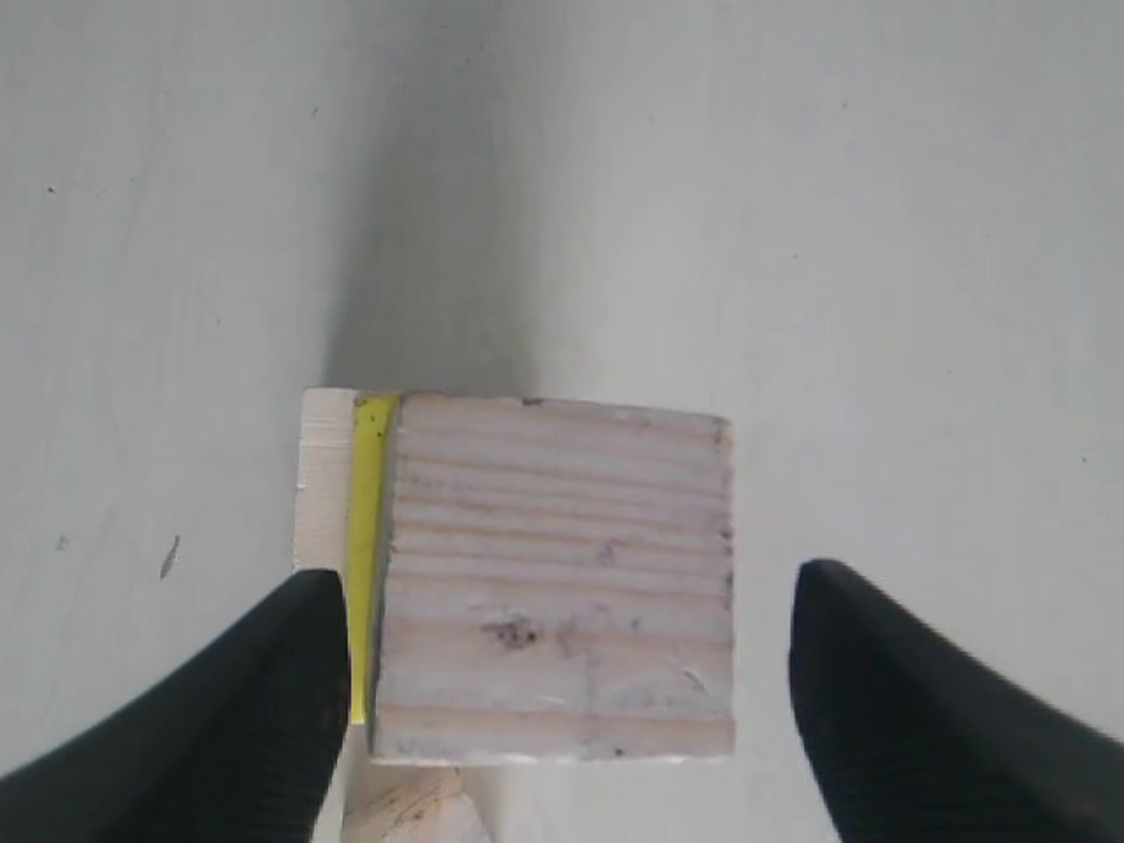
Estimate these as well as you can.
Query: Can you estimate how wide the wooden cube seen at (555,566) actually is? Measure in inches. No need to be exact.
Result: 2 inches
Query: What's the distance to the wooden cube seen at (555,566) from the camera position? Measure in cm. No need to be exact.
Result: 12 centimetres
